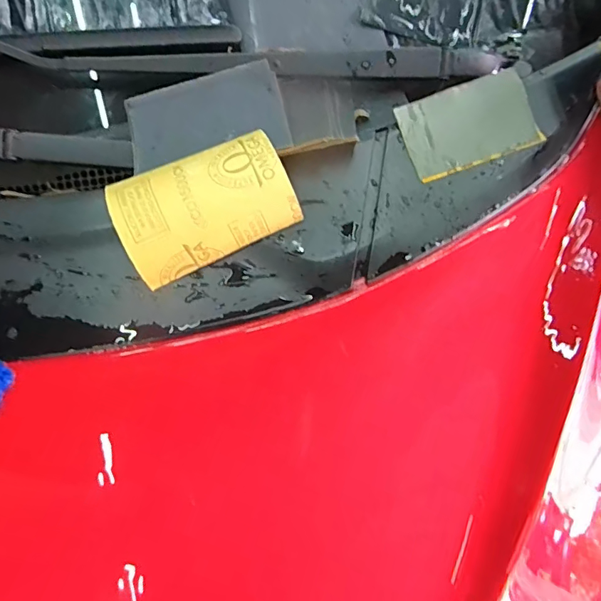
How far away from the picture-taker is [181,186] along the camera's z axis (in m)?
0.366

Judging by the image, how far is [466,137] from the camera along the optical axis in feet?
1.334

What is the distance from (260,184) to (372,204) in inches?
3.89

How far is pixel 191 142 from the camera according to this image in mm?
430

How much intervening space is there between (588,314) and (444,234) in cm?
13.8

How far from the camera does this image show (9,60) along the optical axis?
447mm

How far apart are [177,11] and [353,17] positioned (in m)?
0.171

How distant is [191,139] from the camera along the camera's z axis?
1.410 ft

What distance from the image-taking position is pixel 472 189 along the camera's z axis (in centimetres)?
40.3

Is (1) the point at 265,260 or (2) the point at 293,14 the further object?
(2) the point at 293,14

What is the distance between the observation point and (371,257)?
0.388m

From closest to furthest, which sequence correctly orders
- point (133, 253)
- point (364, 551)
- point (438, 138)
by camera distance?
point (133, 253) < point (438, 138) < point (364, 551)

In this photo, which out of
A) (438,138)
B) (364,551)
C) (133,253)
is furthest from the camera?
(364,551)

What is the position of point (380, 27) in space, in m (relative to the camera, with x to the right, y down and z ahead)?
(0.079, -0.269, 0.455)

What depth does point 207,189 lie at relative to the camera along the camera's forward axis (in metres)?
0.365

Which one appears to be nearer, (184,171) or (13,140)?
(184,171)

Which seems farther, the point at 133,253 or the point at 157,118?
the point at 157,118

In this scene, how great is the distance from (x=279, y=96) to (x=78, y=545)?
1.890ft

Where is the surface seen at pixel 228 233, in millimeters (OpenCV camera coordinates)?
(-58, -54, 374)

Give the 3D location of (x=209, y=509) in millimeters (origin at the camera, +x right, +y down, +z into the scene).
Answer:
(-122, 282, 622)

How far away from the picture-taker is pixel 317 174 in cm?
40.1

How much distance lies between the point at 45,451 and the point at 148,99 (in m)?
0.424

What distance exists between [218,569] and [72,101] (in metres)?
0.577
